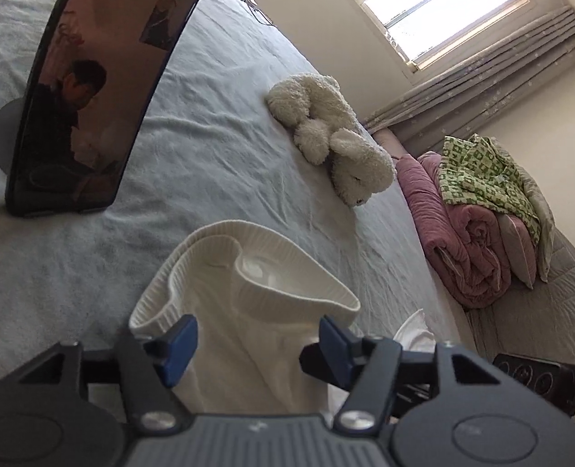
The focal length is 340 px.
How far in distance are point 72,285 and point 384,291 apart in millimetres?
490

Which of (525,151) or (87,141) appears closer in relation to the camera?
(87,141)

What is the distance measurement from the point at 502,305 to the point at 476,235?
385 millimetres

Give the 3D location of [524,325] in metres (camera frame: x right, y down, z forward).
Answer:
(0.974, 0.360, 1.102)

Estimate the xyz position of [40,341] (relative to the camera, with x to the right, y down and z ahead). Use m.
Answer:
(-0.111, 0.049, 0.118)

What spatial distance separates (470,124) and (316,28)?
4.540 ft

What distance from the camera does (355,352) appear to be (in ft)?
0.36

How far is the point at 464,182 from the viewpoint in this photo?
1.15 m

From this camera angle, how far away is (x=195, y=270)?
0.696 feet

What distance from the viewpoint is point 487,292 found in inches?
49.01

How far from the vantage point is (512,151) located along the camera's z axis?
2.00 m

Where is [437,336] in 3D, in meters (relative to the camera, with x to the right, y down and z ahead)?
(0.365, 0.242, 0.735)

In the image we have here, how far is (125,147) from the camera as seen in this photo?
0.18m

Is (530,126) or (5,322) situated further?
(530,126)

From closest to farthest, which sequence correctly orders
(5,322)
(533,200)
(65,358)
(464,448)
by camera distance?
(464,448), (65,358), (5,322), (533,200)

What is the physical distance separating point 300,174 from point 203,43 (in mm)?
269

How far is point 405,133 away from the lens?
242.0 centimetres

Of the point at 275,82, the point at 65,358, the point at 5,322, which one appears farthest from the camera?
the point at 275,82

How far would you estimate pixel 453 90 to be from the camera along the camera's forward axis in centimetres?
213.6

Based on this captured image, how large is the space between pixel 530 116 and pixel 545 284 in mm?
1565

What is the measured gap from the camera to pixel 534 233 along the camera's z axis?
3.520 feet

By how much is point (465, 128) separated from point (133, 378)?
111.66 inches

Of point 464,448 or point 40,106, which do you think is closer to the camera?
point 464,448
